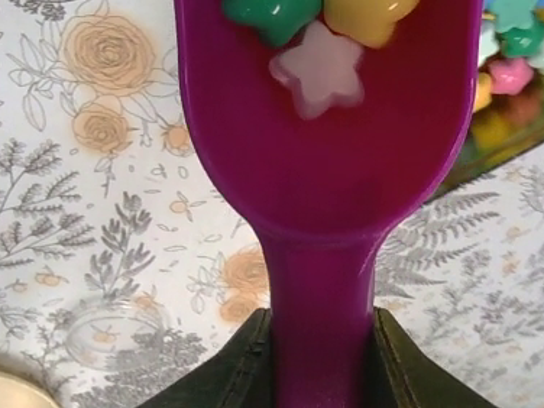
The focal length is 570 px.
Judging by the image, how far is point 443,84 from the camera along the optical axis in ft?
0.352

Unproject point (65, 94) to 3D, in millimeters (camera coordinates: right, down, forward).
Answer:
(-98, -52, 286)

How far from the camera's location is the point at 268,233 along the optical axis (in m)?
0.115

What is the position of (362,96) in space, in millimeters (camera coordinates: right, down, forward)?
(17, -21, 110)

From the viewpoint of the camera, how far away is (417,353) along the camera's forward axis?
0.105 metres

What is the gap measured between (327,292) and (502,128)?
0.718 feet

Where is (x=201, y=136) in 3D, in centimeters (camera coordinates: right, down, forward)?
(-1.4, -1.3, 11.6)

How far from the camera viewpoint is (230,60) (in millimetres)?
113

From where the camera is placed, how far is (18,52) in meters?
0.270

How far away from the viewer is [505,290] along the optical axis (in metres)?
0.443

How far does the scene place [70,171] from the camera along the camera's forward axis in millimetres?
316

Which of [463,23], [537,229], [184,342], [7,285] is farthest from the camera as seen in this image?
[184,342]

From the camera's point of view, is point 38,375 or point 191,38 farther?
point 38,375

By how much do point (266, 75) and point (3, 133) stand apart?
0.226 m

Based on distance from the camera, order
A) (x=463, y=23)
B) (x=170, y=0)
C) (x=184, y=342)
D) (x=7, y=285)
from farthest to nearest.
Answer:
(x=184, y=342)
(x=7, y=285)
(x=170, y=0)
(x=463, y=23)

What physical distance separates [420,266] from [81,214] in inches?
9.16

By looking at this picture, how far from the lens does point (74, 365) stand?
431mm

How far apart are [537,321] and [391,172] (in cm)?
44.7

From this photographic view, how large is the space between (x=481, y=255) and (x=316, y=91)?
0.339 metres

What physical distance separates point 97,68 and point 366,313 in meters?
0.208

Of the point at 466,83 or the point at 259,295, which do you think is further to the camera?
the point at 259,295

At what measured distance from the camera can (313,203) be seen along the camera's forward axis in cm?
11.2

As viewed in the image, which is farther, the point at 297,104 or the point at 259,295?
the point at 259,295
